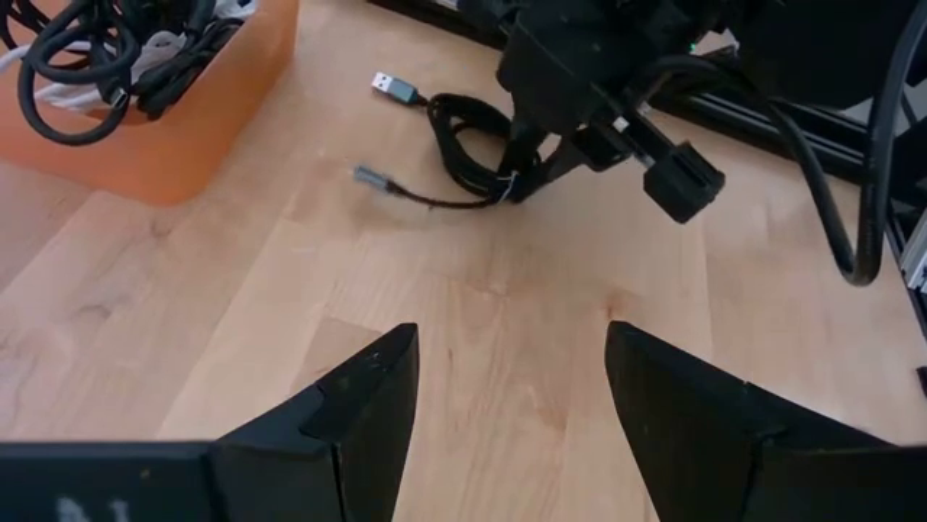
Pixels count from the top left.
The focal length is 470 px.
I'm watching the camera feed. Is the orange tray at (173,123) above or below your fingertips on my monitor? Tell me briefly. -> The orange tray at (173,123) appears above the fingertips in the frame.
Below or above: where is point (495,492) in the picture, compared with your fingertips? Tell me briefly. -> Point (495,492) appears below the fingertips in the picture.
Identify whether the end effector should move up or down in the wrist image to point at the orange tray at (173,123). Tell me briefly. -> Should be up.
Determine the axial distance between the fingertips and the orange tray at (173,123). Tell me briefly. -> Estimated 4.9 inches.
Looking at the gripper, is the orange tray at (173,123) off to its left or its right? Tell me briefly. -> Left, I think.
